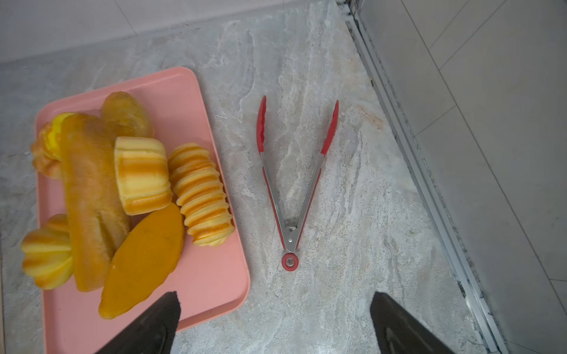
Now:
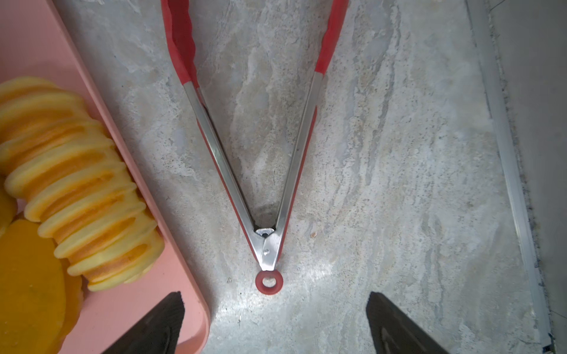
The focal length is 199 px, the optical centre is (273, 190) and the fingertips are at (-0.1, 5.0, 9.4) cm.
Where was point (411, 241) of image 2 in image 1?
[378, 251]
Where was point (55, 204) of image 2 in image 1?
[193, 196]
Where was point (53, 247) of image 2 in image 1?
[183, 219]
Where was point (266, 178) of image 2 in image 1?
[292, 202]
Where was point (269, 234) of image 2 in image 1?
[293, 230]
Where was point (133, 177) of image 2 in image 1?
[225, 191]
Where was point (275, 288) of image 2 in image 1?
[293, 267]
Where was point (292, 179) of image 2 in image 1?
[306, 204]
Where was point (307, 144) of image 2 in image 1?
[315, 187]
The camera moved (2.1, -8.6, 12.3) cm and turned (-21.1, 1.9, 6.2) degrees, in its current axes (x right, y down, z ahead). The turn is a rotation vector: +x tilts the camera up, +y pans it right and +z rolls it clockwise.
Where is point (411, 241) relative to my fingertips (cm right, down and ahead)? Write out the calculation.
In image 1: (378, 251)
Lens distortion: small
Without the rotation = (378, 251) rotated by (21.1, -1.9, -6.2) degrees = (368, 165)
Shift in y = 165 − 241 = -76 px
Pixels from centre = 165 − 190 = -25 px
Depth = (focal length × move down − pixels from centre × move ahead) ÷ shift = (199 × (-8.6) − (-25) × 12.3) ÷ (-76) = (-1711.4 − (-307.5)) ÷ (-76) = -1403.9 ÷ (-76) = 18.5 cm
Right of the camera ≈ 12.9 cm
Down from the camera ≈ 4.4 cm
From the fingertips = (right, down, depth) − fingertips = (12.9, 4.4, 18.5) − (-0.1, 5.0, 9.4) = (13.0, -0.6, 9.1) cm
If I closed now, would that point be between the fingertips? no
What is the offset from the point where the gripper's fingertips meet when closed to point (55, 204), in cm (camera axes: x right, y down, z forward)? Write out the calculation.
In image 1: (193, 196)
Lens distortion: small
Without the rotation = (193, 196) rotated by (21.1, -1.9, -6.2) degrees = (178, 130)
Shift in x = 178 − 55 = 123 px
Pixels from centre = 178 − 273 = -95 px
Depth = (focal length × move right − pixels from centre × move ahead) ÷ shift = (199 × 2.1 − (-95) × 12.3) ÷ 123 = (417.9 − (-1168.5)) ÷ 123 = 1586.4 ÷ 123 = 12.9 cm
Right of the camera ≈ -14.1 cm
Down from the camera ≈ 0.7 cm
From the fingertips = (right, down, depth) − fingertips = (-14.1, 0.7, 12.9) − (-0.1, 5.0, 9.4) = (-14.0, -4.3, 3.5) cm
If I closed now, would that point be between the fingertips? no
